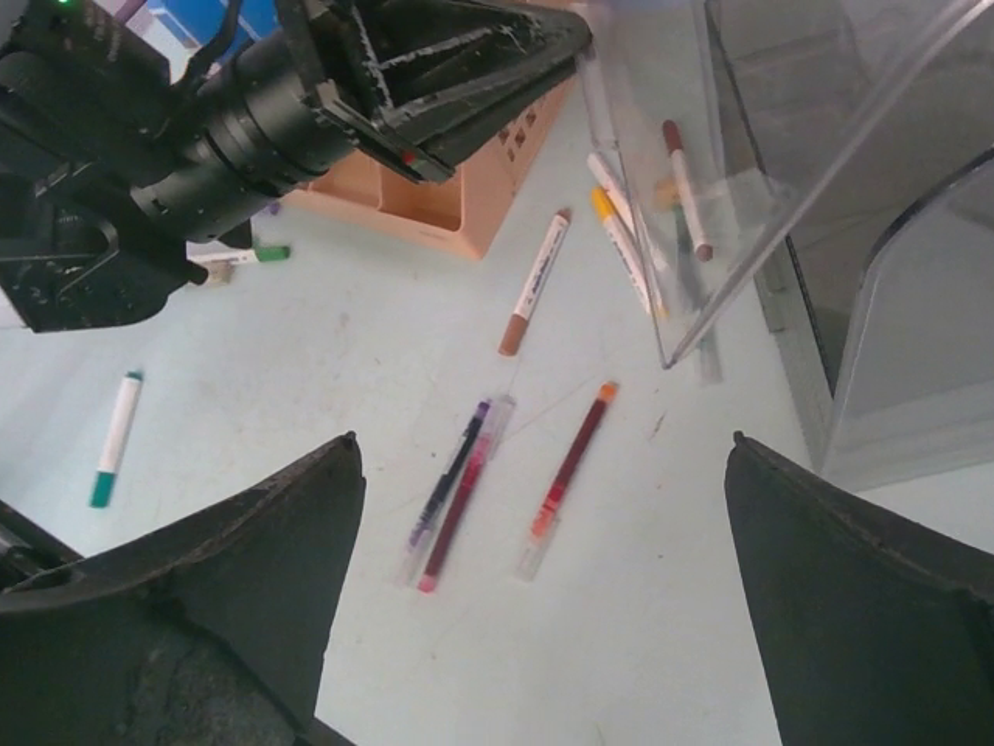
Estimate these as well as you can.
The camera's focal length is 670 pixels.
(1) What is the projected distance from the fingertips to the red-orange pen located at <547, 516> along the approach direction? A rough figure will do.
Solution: 5 in
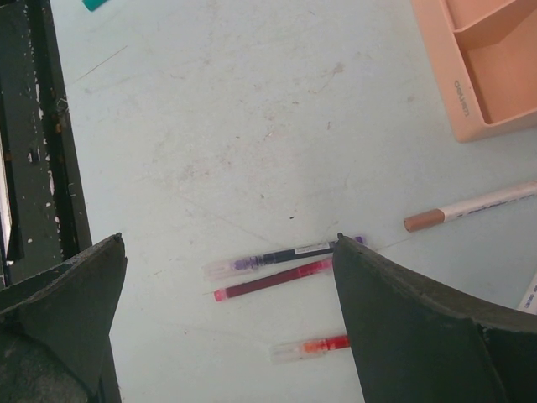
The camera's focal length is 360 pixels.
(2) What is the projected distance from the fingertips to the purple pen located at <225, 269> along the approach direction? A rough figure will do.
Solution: 3 in
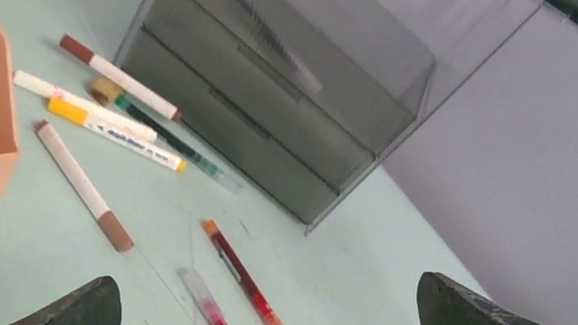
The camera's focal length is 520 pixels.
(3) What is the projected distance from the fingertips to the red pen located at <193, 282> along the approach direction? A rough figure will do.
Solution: 5 in
